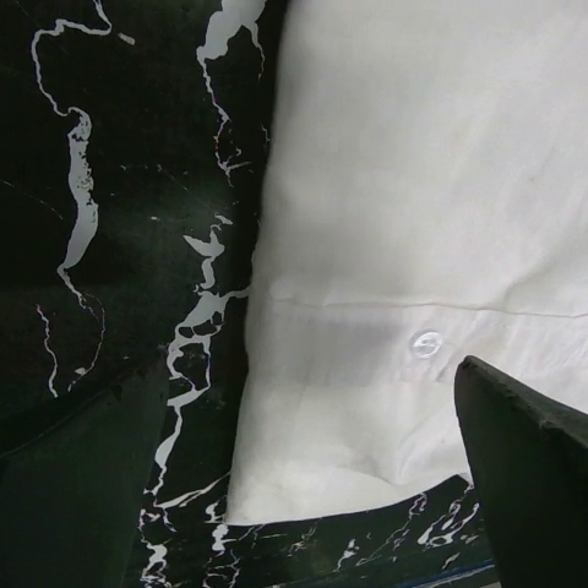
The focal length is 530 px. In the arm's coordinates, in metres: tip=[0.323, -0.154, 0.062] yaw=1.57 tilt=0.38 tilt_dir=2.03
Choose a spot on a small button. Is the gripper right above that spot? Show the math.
Small button: pixel (426, 342)
Where the gripper would land: (277, 294)
Offset right in the image ≈ 0.054 m
Offset up in the image ≈ -0.031 m
Image right, in the arm's axes = (cos(yaw), sin(yaw)) = (cos(1.57), sin(1.57)) = (0.001, 1.000)
Image up, in the arm's axes = (-sin(yaw), cos(yaw)) = (-1.000, 0.001)
Move = offset right × image right + offset up × image up = 0.054 × (0.001, 1.000) + (-0.031) × (-1.000, 0.001) = (0.031, 0.054) m
Goal = tip + move = (0.323, -0.154) + (0.031, 0.054) = (0.354, -0.100) m
Length of the move = √(0.031² + 0.054²) = 0.062 m
Lined up (within 0.02 m)? 0.062 ≥ 0.02, so no
